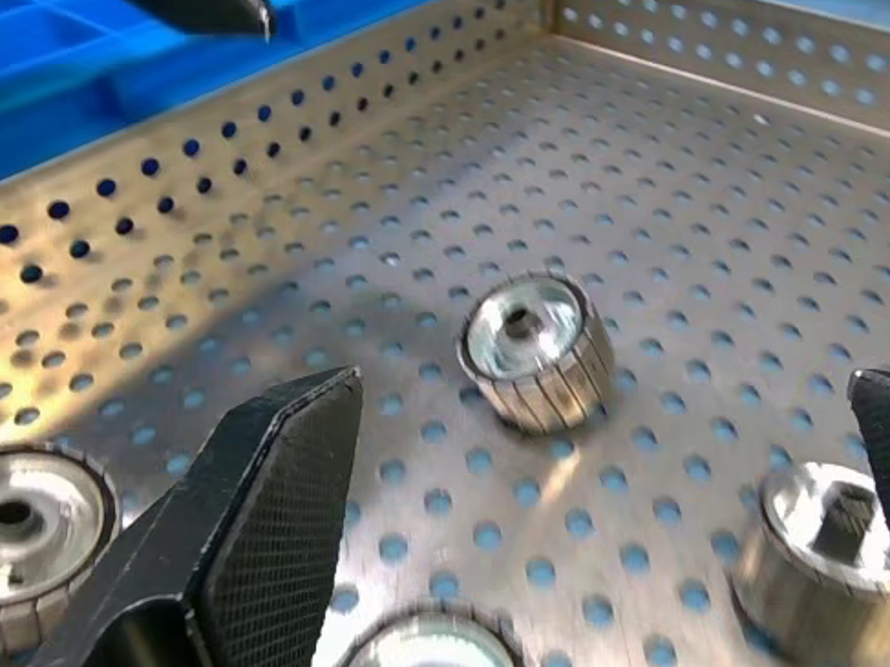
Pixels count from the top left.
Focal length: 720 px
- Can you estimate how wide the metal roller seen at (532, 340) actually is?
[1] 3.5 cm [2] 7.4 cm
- 1
